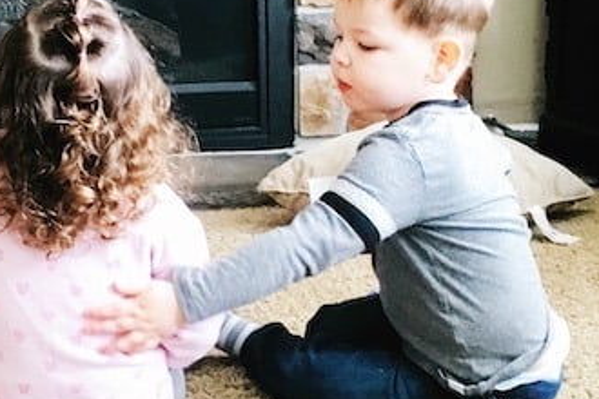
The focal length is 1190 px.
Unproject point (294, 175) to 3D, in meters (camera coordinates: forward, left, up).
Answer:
(2.03, 0.01, 0.04)

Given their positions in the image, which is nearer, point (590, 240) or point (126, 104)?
point (126, 104)

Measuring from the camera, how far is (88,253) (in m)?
1.06

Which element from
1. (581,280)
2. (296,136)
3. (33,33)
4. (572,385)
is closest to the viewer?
(33,33)

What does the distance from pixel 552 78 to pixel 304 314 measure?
1162 mm

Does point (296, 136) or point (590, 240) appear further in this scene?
point (296, 136)

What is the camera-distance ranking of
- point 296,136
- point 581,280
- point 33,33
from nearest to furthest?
point 33,33 < point 581,280 < point 296,136

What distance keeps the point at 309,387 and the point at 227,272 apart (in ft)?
0.65

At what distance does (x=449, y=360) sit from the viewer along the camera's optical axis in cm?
117

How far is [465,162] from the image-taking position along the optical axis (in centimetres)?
112

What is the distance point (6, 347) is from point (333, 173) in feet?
3.30

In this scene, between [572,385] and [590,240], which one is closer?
[572,385]

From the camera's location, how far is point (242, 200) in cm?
217

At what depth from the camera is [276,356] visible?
125 cm

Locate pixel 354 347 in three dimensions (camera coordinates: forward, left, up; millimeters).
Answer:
(1238, -57, -152)

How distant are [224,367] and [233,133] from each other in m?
1.20

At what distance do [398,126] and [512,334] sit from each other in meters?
0.24

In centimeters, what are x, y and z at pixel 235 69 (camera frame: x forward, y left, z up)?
(252, 14, 28)

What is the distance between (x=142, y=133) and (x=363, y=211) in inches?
8.2

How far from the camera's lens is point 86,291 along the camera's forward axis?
1.06 metres

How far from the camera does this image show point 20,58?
1.01 metres

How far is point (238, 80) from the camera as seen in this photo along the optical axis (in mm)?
2518

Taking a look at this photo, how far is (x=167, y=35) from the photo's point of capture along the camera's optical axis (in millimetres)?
2505
